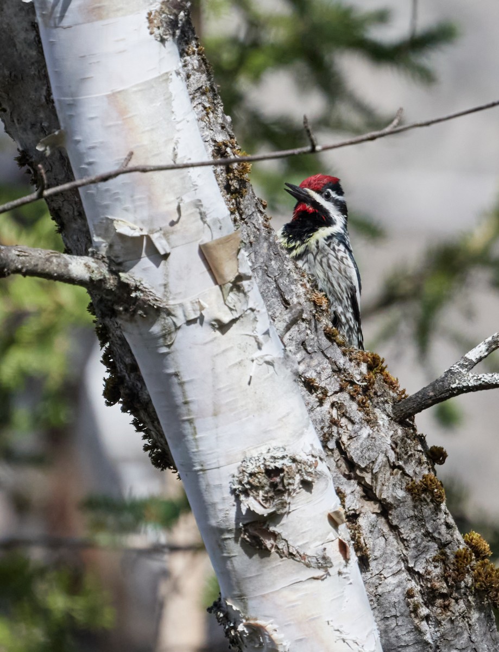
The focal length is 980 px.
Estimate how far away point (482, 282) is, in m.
0.934
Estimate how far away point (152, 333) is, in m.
0.485
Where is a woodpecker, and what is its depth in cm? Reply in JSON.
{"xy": [326, 250], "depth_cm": 80.4}
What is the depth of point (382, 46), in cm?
88.4
